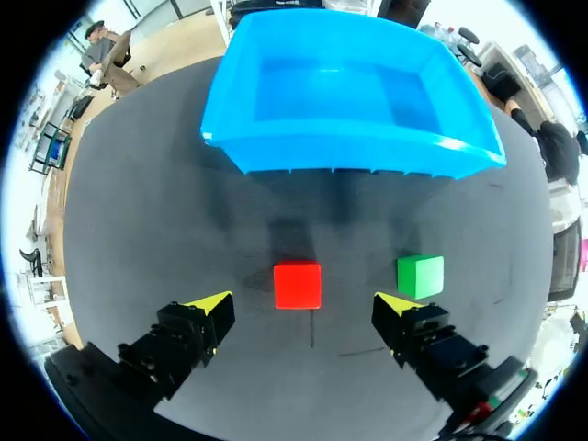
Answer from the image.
far object the spot at pixel 224,317 vs the spot at pixel 233,270 ... spot at pixel 233,270
depth at the spot at pixel 347,339 (inches) ... 6
camera-to-spot at pixel 425,123 distance (inches) ... 6
closer one (the spot at pixel 290,77, the spot at pixel 231,309) ... spot at pixel 231,309
distance from camera to the spot at pixel 385,325 (inches) ... 3
measured distance the spot at pixel 425,123 to the spot at pixel 231,309 (inches) ... 10
